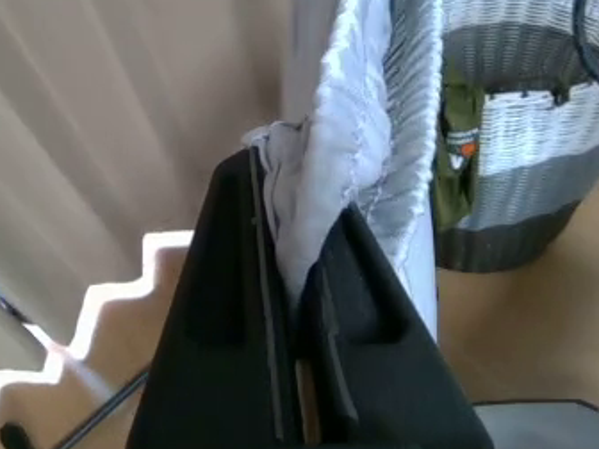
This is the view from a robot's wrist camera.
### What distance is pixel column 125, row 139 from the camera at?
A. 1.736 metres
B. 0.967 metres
B

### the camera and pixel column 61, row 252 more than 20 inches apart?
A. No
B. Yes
B

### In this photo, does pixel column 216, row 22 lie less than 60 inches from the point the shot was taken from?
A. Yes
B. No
A

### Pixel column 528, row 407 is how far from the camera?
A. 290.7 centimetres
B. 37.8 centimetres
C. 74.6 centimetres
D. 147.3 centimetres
C

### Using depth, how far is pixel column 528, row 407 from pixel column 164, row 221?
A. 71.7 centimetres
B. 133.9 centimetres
A

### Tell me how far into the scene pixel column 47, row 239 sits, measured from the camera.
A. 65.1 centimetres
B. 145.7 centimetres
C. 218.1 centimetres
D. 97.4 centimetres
D

